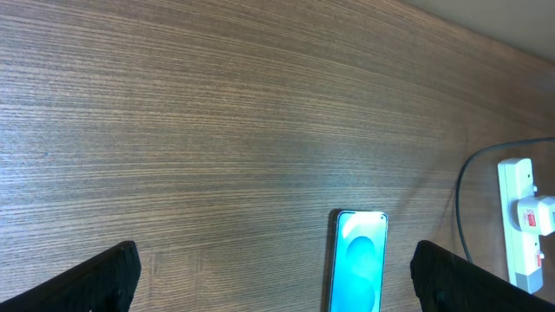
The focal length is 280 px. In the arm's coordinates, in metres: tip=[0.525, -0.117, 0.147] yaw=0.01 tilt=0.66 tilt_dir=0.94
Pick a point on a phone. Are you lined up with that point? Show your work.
Phone: at (361, 225)
Going straight down, the gripper lands at: (196, 205)
Error right in the picture: about 0.174 m
Error up in the picture: about -0.028 m
Picture right, in the arm's axes = (cos(yaw), sin(yaw)) = (cos(0.01), sin(0.01)) = (1.000, 0.010)
Picture up, in the arm's axes = (-sin(yaw), cos(yaw)) = (-0.010, 1.000)
Move = error right * picture right + error up * picture up = 0.174 * (1.000, 0.010) + (-0.028) * (-0.010, 1.000) = (0.174, -0.026) m
New position = tip + move = (0.525, -0.117) + (0.174, -0.026) = (0.699, -0.143) m
Distance to move = sqrt(0.174^2 + (-0.026)^2) = 0.176 m
Lined up (within 0.02 m)? 0.176 >= 0.02, so no
